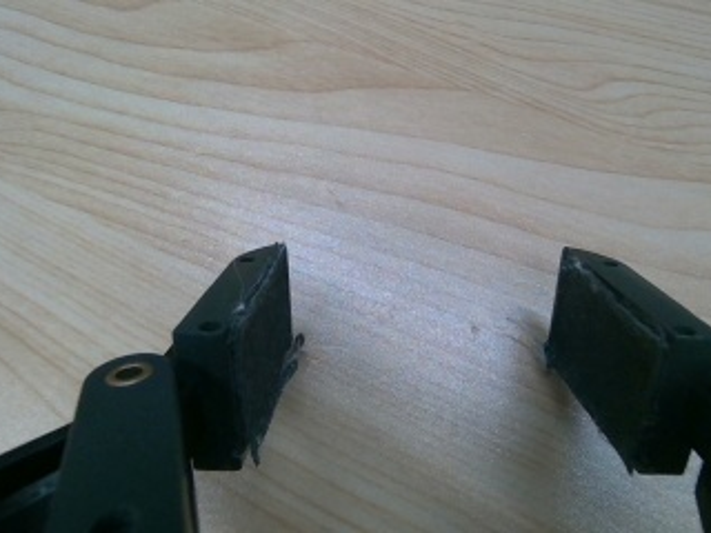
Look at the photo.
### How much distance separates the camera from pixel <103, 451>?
Approximately 5.4cm.

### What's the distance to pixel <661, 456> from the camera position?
Approximately 6.9cm.

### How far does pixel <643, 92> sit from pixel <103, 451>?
Approximately 16.6cm.

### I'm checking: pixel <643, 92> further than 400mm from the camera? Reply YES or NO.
NO.

